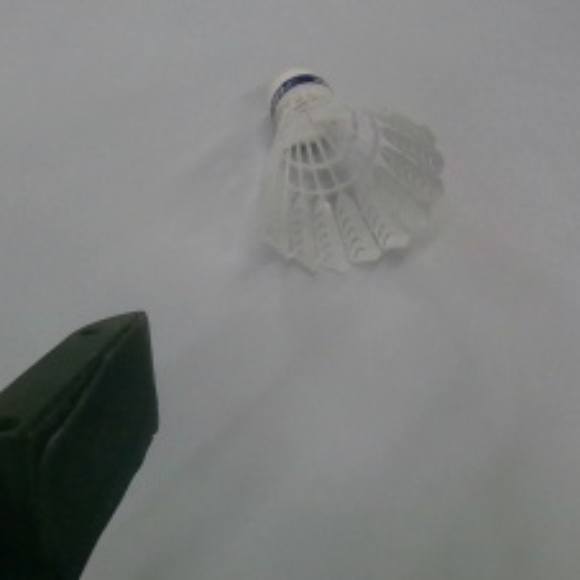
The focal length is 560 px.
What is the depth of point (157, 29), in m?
0.233
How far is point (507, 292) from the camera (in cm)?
22.1
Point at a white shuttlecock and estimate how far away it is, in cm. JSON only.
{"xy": [353, 190], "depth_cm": 21.9}
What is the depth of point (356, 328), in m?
0.194
